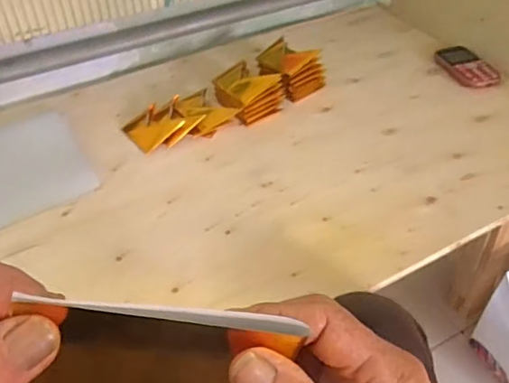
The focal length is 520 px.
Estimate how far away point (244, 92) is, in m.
0.84
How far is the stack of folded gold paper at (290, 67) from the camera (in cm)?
92.3
